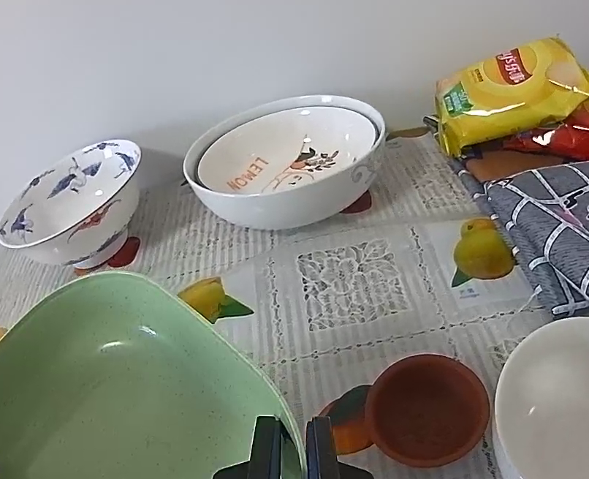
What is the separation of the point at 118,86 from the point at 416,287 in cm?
39.9

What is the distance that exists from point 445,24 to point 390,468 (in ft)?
1.563

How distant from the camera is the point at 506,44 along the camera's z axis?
48.9 centimetres

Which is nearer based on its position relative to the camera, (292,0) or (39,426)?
(39,426)

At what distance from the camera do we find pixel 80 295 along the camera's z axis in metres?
0.161

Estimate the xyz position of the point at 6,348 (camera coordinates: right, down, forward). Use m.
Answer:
(-0.116, 0.039, 0.151)

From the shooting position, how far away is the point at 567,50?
37.8 centimetres

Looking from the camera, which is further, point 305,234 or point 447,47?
point 447,47

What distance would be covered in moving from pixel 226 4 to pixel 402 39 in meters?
0.202

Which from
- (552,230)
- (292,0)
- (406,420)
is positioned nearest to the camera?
(406,420)

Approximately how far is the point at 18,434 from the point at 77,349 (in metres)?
0.045

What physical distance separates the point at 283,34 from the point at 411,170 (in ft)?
0.681

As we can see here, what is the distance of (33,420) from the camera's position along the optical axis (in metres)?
0.150

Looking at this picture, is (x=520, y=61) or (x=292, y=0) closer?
(x=520, y=61)

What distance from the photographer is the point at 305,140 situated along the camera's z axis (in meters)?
0.502

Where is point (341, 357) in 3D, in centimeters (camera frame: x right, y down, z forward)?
(3.3, 8.2, 30.6)

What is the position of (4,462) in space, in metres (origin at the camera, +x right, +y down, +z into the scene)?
(-0.120, 0.085, 0.139)

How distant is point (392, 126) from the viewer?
545 millimetres

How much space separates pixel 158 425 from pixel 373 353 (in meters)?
0.191

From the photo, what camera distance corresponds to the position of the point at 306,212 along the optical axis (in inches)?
15.01

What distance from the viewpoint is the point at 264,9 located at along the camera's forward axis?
1.492 feet

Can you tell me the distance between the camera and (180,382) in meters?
0.150

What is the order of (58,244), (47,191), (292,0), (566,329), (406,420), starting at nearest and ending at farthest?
1. (566,329)
2. (406,420)
3. (58,244)
4. (292,0)
5. (47,191)
